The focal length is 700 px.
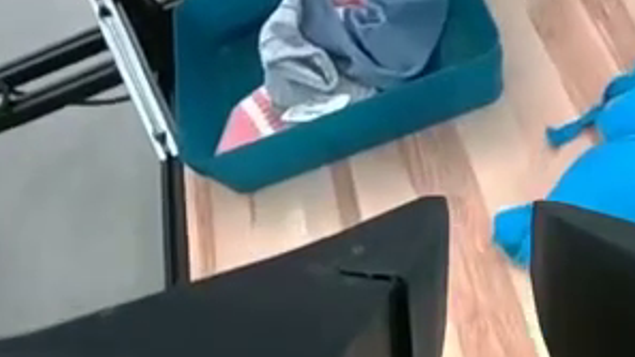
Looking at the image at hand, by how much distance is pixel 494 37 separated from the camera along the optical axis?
0.496 meters

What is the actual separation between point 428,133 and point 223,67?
0.217 meters

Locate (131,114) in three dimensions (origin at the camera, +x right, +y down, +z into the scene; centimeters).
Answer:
(-49.8, -18.1, 198.4)

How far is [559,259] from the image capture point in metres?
0.089

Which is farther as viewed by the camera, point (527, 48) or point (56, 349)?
point (527, 48)

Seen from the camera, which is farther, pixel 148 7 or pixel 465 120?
pixel 148 7

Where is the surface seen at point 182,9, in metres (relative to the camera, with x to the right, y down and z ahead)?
(-0.117, -0.151, 0.629)

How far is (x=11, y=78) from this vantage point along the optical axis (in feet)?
2.477

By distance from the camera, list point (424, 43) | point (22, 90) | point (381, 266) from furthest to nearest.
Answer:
point (22, 90), point (424, 43), point (381, 266)

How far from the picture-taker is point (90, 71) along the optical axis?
27.98 inches

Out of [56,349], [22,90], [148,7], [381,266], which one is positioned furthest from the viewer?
[22,90]

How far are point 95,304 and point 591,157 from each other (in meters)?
1.478

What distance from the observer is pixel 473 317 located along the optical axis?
0.458 metres

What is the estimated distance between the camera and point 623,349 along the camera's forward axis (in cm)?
7.1

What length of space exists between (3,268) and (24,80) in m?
1.257

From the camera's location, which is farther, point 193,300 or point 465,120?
point 465,120

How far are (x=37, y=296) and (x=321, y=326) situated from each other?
6.164 feet

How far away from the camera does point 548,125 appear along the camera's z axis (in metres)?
0.501

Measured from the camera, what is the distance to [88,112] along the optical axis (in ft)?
6.749

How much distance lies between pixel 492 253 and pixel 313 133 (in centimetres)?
15.8

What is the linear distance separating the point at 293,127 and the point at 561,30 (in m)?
0.230

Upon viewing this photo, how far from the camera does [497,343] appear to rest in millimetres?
443

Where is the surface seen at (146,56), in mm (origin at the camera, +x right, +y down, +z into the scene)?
(-156, -115, 670)
